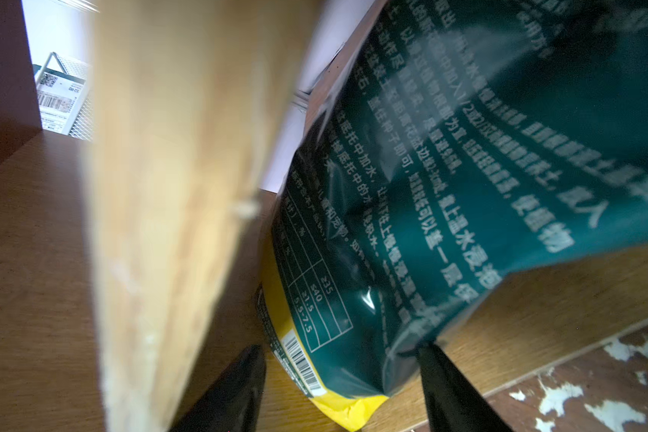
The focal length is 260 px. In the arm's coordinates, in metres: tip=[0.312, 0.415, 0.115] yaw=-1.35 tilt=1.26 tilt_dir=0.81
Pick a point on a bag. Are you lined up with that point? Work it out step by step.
Bag: at (499, 149)
Where the gripper would land if lowered vertically: (375, 357)
Gap right in the picture ~ 0.065 m
Gap up in the picture ~ 0.052 m
Picture right, in the arm's axes = (cos(yaw), sin(yaw)) = (cos(-1.35), sin(-1.35)) = (0.219, -0.976)
Picture up, in the arm's axes = (-sin(yaw), cos(yaw)) = (0.976, 0.219)
Move = gap right * picture right + gap up * picture up = 0.065 * (0.219, -0.976) + 0.052 * (0.976, 0.219) = (0.065, -0.052) m
Goal = tip + move = (0.312, 0.415) + (0.065, -0.052) = (0.377, 0.363) m
Distance to move = sqrt(0.065**2 + (-0.052)**2) = 0.083 m
Lined up (within 0.02 m)? 0.083 >= 0.02, so no
